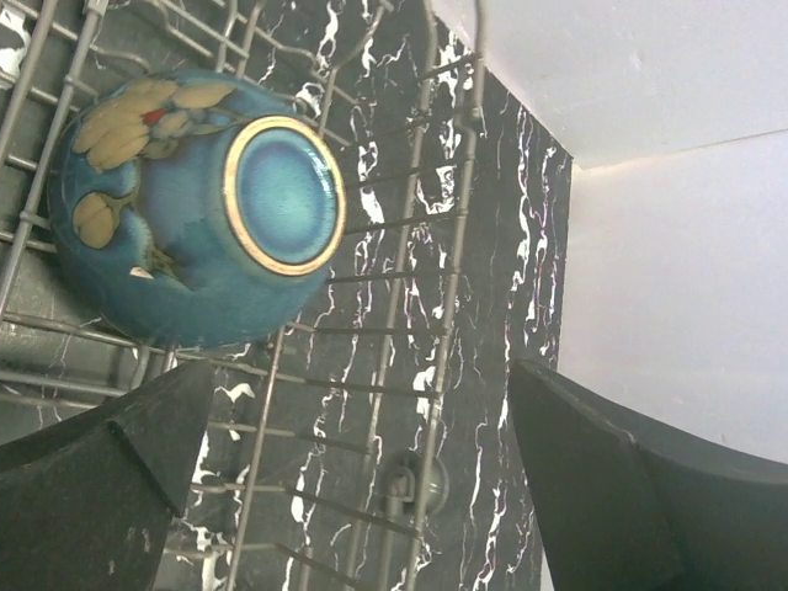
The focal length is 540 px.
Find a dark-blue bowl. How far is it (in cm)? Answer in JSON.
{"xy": [195, 203], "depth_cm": 18.0}
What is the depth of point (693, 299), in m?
0.53
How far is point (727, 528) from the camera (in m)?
0.06
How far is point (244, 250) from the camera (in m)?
0.19
